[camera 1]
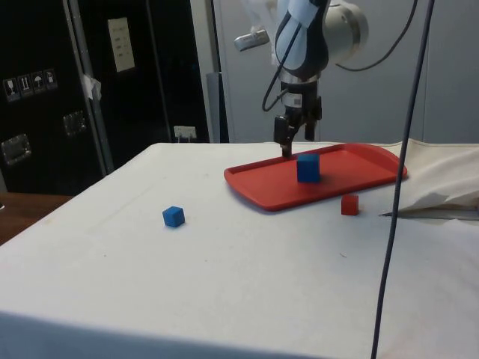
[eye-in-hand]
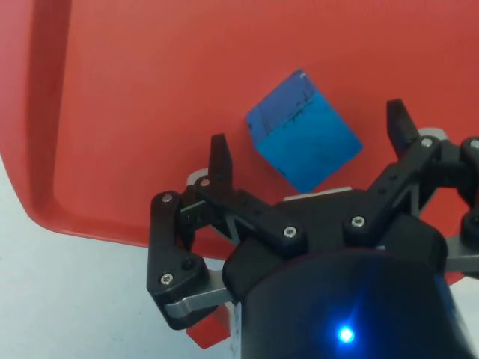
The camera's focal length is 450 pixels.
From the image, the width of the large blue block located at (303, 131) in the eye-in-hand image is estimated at 0.049 m.
